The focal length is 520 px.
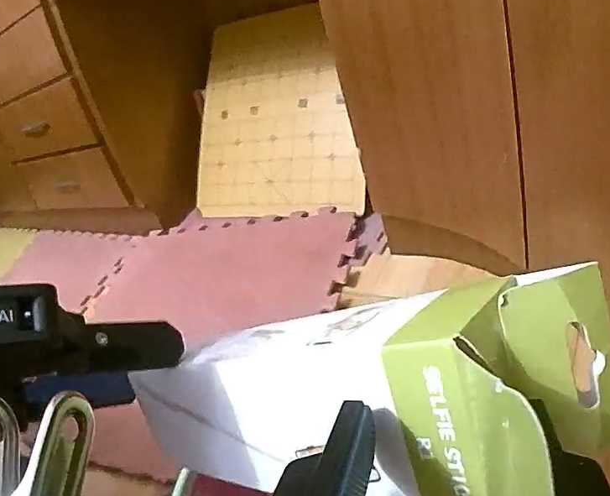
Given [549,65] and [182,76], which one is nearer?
[549,65]

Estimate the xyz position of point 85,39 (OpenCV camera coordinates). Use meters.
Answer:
(-0.483, -0.424, 0.952)

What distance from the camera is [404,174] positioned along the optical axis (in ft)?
2.33

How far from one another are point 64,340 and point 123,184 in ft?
3.40

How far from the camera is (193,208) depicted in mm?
1250

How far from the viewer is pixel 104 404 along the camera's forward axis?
237 millimetres

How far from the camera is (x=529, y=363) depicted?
114 mm

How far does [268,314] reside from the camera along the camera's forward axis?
84.3 centimetres

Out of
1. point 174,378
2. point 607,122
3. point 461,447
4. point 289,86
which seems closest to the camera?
point 461,447

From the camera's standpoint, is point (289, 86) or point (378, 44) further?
point (289, 86)

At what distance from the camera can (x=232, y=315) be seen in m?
0.88

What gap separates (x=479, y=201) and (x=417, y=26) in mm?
232

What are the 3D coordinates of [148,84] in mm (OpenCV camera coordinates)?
(-372, -366, 1109)

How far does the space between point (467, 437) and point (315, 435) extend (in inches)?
2.23

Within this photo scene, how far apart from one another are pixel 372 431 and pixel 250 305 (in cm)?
77.2

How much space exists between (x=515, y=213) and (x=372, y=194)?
27.1 cm

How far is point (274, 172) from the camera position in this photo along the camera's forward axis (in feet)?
3.54

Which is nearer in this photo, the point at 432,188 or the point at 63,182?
the point at 432,188

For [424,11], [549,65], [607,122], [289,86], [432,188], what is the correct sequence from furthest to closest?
[289,86], [432,188], [424,11], [549,65], [607,122]

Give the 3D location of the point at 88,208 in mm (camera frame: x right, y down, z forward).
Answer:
(-583, -108, 1289)

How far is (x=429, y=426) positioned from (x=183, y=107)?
3.909 ft

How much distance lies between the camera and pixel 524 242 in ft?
1.89

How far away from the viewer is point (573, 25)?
12.20 inches
